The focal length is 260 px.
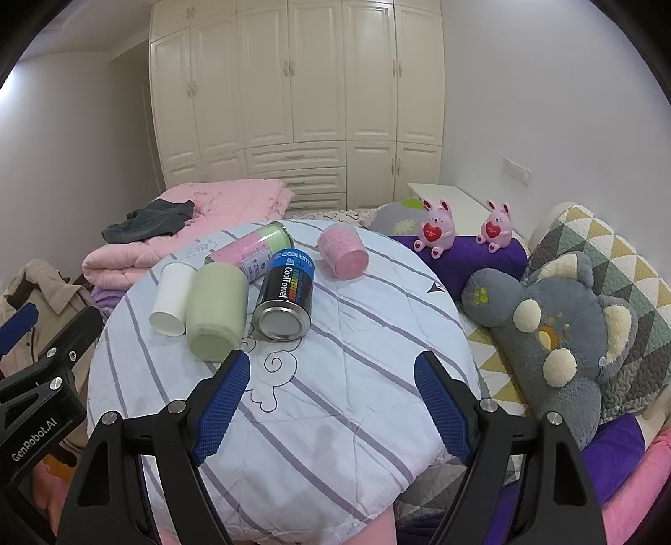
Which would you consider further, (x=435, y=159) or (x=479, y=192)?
(x=435, y=159)

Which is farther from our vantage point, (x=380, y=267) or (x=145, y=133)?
(x=145, y=133)

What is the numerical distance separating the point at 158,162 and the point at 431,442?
4012 millimetres

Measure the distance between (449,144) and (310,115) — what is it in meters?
1.07

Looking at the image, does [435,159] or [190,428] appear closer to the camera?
[190,428]

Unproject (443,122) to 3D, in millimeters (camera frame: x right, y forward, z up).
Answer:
(897, 1605, 1312)

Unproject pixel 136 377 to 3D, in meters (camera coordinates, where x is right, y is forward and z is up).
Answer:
(-0.237, 0.236, -0.110)

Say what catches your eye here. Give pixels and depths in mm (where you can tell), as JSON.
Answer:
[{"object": "grey plush toy", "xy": [558, 336]}, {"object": "white cup", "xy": [172, 299], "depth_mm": 284}, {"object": "green cup", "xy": [216, 311], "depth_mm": 251}, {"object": "pink cup", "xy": [343, 250], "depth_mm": 356}]

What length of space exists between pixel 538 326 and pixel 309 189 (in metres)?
1.86

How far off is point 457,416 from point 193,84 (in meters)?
2.33

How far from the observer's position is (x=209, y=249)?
47.3 cm

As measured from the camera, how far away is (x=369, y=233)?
0.49m

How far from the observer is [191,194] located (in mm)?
1275

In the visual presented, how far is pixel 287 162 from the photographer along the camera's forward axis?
1.83 metres

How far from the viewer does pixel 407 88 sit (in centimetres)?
145.6

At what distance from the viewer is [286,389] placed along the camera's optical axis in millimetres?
241

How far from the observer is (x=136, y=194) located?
242.9cm

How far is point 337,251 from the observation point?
14.21 inches
